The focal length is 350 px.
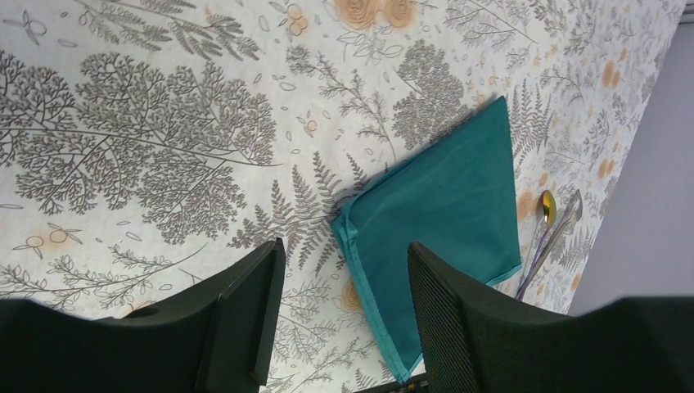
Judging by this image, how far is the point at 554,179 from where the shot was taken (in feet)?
1.707

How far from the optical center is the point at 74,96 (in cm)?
16.6

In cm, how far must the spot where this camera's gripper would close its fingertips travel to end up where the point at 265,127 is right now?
11.4

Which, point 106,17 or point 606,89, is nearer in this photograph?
point 106,17

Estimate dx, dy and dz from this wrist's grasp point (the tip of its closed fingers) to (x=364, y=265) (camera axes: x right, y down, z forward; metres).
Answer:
(0.016, 0.039, 0.163)

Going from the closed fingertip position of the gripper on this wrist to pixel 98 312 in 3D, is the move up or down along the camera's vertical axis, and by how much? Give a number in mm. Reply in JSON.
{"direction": "down", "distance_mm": 44}

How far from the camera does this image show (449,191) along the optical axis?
36.4 cm

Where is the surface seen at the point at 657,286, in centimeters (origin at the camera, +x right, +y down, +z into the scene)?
(61.4, 17.2, 69.1)

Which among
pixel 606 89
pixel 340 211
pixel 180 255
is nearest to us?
pixel 180 255

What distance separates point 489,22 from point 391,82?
0.138 metres

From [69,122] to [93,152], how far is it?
1.7 cm

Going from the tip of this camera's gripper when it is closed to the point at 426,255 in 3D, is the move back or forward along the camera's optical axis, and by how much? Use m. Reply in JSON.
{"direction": "back", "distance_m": 0.029}

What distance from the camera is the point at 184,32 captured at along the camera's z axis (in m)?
0.186

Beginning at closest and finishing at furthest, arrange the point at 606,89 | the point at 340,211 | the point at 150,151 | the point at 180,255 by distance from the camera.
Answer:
the point at 150,151, the point at 180,255, the point at 340,211, the point at 606,89

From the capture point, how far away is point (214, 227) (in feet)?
0.737

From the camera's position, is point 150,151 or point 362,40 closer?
point 150,151

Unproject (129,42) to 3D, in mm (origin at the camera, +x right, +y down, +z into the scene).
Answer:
(-109, -78, 173)

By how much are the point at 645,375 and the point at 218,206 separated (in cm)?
22.0

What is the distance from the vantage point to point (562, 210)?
1.877 ft

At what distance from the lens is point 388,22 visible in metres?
0.264

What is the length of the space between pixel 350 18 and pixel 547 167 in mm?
383

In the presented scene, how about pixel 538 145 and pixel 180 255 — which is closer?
pixel 180 255

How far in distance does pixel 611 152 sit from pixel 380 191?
22.90 inches

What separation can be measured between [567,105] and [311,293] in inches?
17.22

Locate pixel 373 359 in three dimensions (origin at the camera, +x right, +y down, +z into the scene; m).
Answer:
(0.026, 0.165, 0.365)

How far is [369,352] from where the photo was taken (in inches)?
14.10

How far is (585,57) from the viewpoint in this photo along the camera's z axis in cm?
47.8
